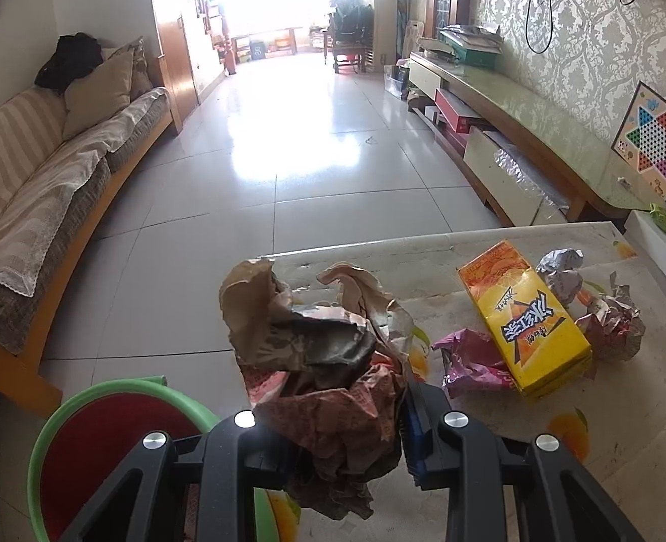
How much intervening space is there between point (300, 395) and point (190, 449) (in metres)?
0.037

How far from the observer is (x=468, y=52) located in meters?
1.206

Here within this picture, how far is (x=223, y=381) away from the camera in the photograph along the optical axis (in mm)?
684

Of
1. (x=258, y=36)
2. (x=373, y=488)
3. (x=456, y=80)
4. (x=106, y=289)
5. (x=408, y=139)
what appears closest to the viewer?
(x=373, y=488)

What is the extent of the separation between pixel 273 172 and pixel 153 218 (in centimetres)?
56.0

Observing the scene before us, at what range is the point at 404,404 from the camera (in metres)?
0.084

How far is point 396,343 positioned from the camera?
0.306ft

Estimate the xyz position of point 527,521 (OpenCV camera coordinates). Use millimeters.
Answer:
(45, 59, 44)

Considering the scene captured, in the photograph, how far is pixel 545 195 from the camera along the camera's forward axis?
2.200 ft

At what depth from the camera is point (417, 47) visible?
2.057 meters

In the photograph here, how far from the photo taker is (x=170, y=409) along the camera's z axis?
0.199 meters

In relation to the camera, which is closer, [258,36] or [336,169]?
[336,169]

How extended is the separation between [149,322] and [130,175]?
116.4 cm

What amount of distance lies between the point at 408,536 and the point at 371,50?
323.8 centimetres

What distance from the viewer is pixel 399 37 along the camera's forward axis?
2.278 meters

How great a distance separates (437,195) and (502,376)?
41.21 inches

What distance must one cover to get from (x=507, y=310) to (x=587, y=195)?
589 mm

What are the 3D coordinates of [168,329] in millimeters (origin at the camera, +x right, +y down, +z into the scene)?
(-472, 162, 785)

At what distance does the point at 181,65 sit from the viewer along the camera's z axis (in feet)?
5.848

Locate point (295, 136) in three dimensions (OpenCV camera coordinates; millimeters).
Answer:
(-208, -719, 1543)

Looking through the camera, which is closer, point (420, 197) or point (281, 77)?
point (420, 197)

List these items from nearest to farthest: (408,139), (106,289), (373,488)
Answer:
(373,488), (106,289), (408,139)

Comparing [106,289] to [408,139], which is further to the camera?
[408,139]
